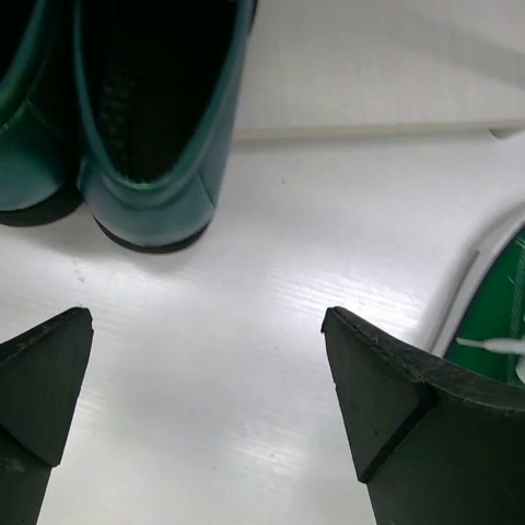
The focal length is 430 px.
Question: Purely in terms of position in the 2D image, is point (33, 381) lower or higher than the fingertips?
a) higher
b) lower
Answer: b

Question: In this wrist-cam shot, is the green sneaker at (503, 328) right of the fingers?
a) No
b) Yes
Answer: b

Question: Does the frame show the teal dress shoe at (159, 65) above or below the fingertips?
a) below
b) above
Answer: b

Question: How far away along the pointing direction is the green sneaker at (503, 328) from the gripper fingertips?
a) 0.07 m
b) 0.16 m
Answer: a

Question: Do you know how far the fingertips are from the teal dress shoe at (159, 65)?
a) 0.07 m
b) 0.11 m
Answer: b

